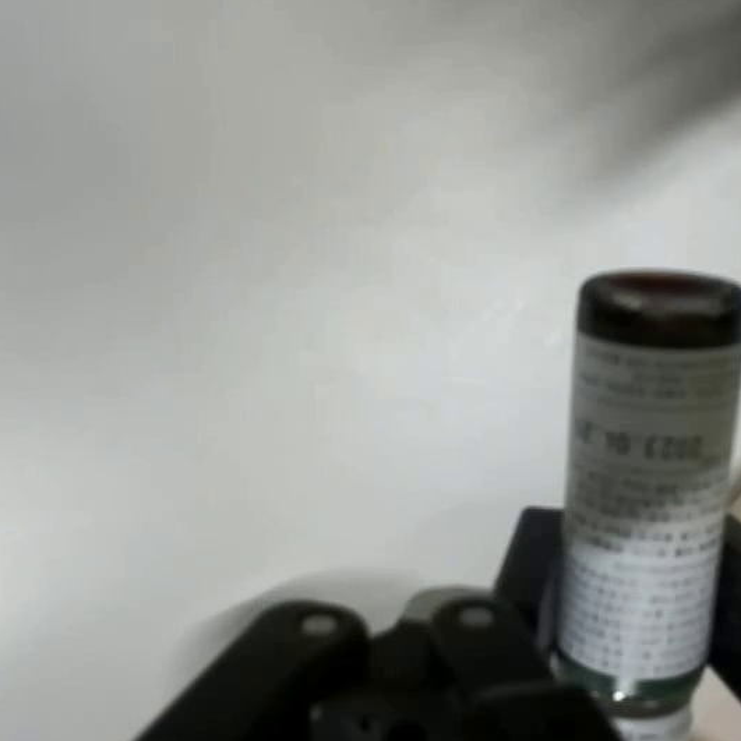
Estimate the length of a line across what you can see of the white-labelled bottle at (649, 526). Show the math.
Physical size ≈ 2.3 cm
Edges: (564, 517), (723, 535)
Size in the image = √((723 − 564)² + (535 − 517)²) = 160 px
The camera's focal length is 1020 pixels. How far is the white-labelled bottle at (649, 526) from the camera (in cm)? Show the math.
Distance = focal length × physical size ÷ size in the image = 1020 × 2.3 ÷ 160 = 14.7 cm
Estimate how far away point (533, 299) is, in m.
0.293
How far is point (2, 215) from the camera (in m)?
0.304
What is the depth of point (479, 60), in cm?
26.0
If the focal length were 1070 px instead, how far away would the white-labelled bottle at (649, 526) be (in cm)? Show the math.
Distance = focal length × physical size ÷ size in the image = 1070 × 2.3 ÷ 160 = 15.4 cm
